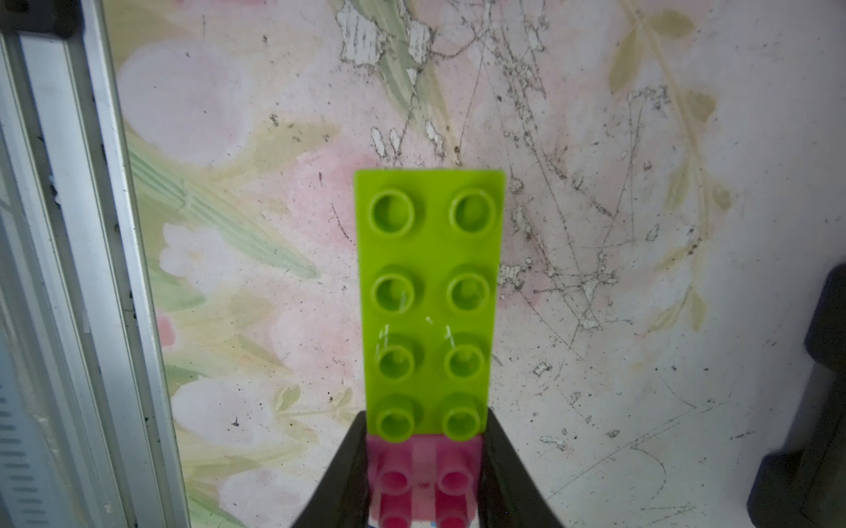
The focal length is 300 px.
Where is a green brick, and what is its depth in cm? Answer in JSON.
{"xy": [427, 215], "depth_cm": 6.3}
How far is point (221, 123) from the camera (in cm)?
16.3
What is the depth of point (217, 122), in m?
0.162
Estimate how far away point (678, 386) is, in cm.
22.6
